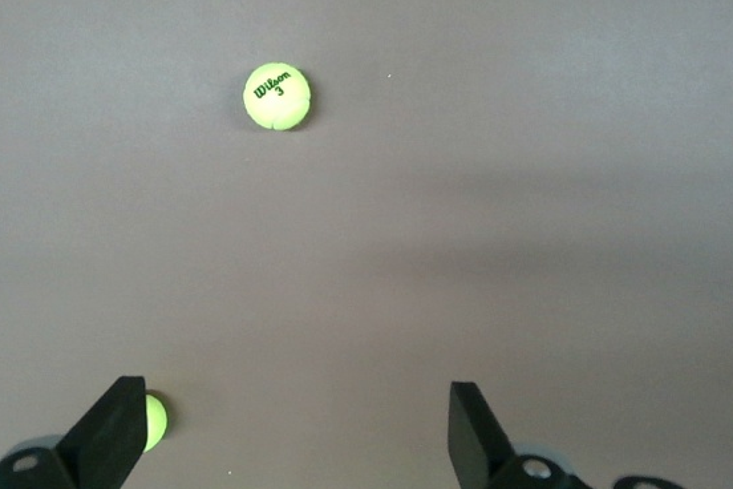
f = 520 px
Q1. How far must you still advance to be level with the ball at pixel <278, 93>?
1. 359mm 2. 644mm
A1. 1. 359mm

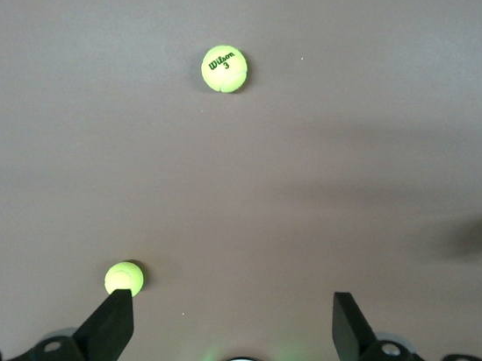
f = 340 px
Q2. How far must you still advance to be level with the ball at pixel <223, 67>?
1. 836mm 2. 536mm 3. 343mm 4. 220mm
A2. 3. 343mm

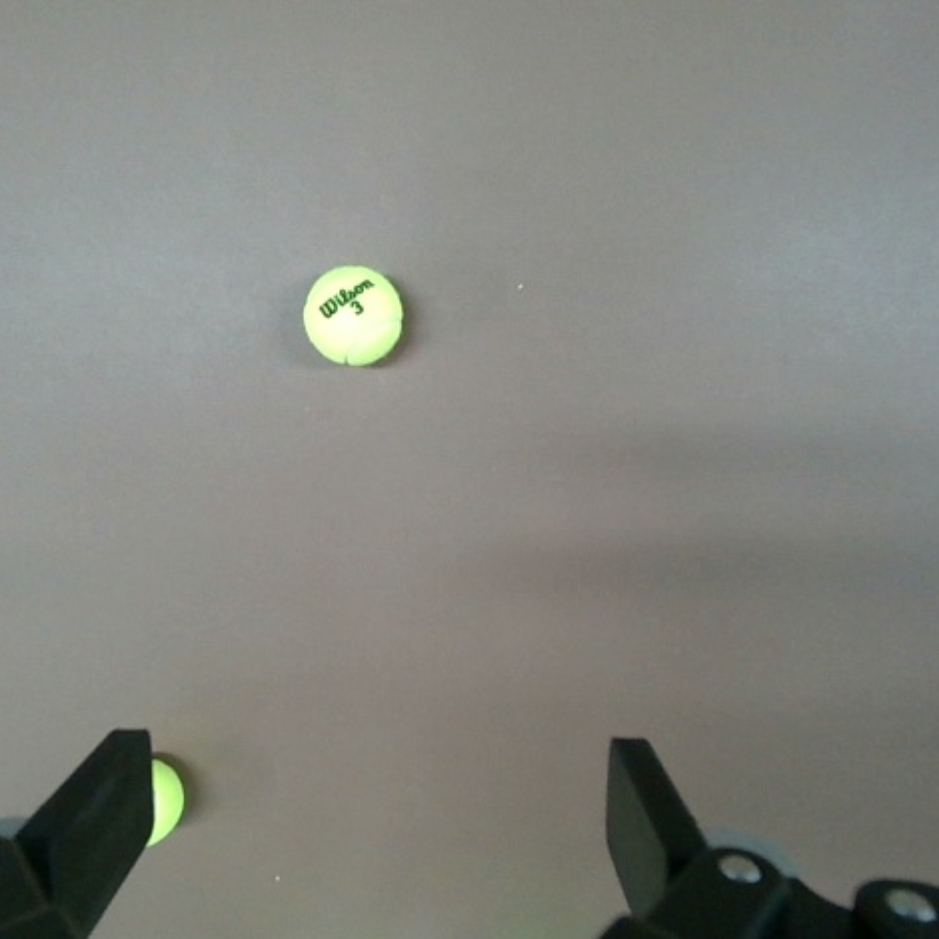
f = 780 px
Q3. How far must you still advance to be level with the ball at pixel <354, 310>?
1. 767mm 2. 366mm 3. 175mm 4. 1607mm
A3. 2. 366mm

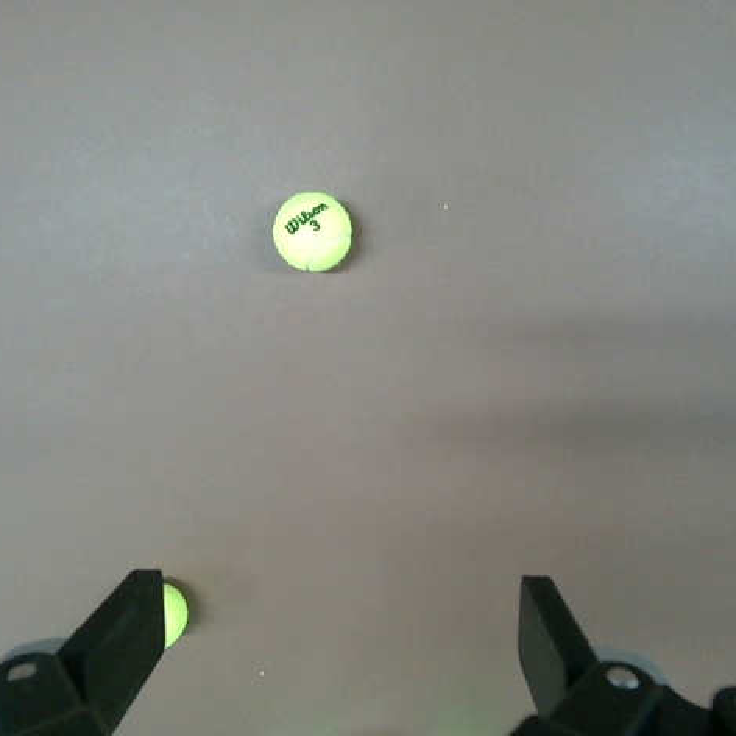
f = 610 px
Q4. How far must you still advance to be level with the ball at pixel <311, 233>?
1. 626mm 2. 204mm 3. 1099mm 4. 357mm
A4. 4. 357mm

